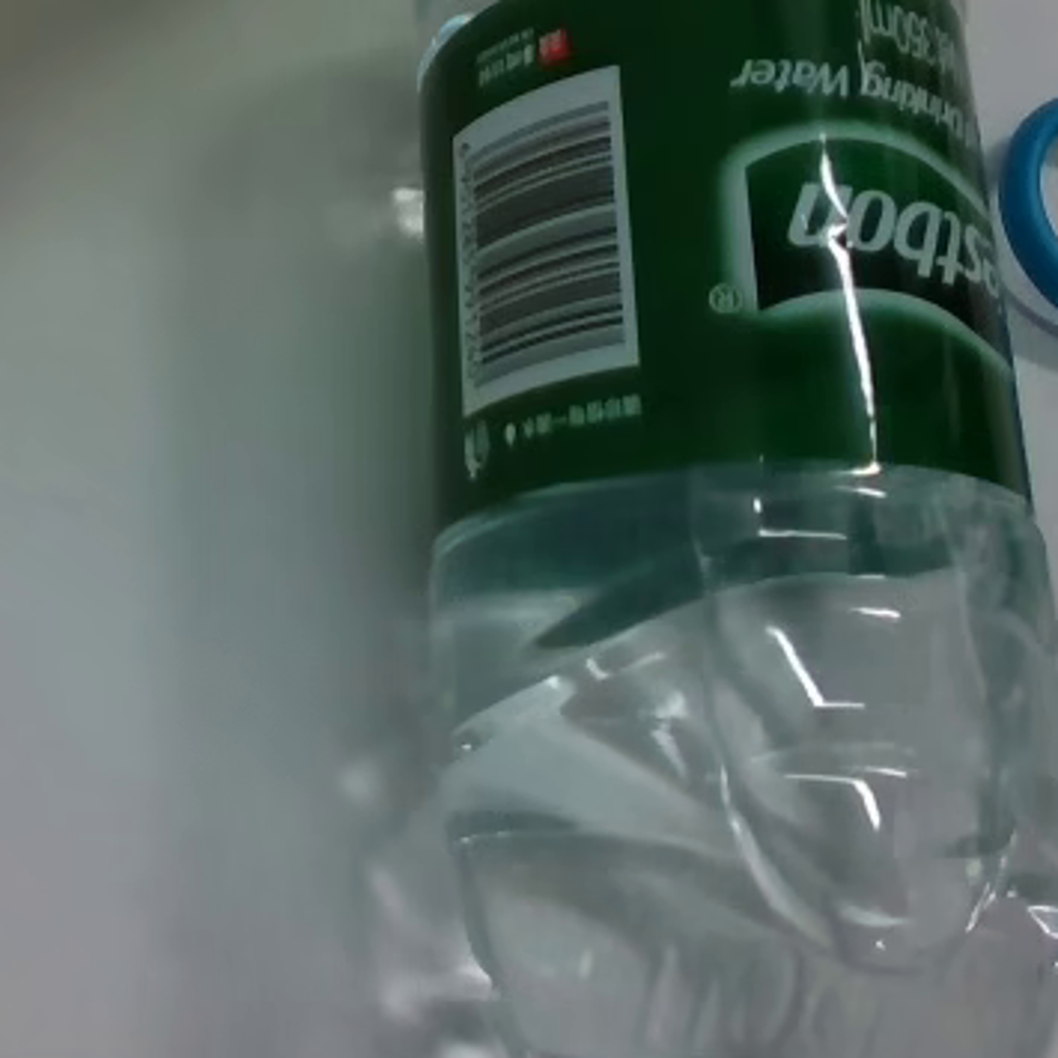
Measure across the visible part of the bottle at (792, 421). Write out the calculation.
Actual span ≈ 5.3 cm
Edge pixels: (435, 434), (1016, 413)
Apparent span = √((1016 − 435)² + (434 − 413)²) = 581 px
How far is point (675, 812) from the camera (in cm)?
14.8
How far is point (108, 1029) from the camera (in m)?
0.193
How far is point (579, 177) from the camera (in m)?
0.168
